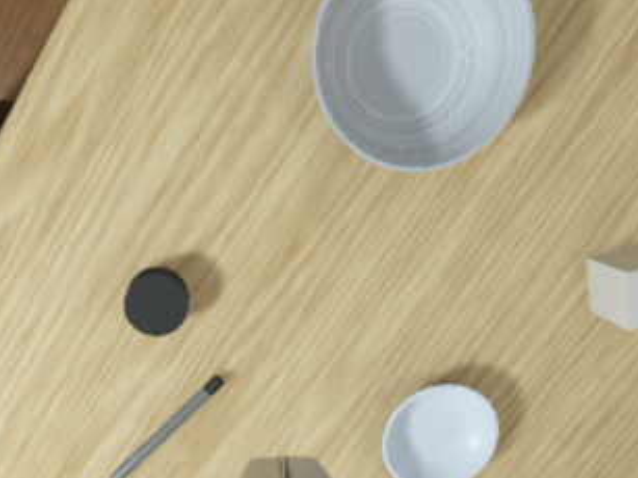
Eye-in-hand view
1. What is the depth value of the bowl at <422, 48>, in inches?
Roughly 17.2 in.
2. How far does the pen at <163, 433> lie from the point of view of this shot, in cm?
Looks like 44.5 cm.
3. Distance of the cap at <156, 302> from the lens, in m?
Estimated at 0.410 m.
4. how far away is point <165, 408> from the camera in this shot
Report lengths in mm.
Close to 452 mm.
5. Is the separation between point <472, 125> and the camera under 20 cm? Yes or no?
no
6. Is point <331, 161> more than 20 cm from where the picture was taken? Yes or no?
yes
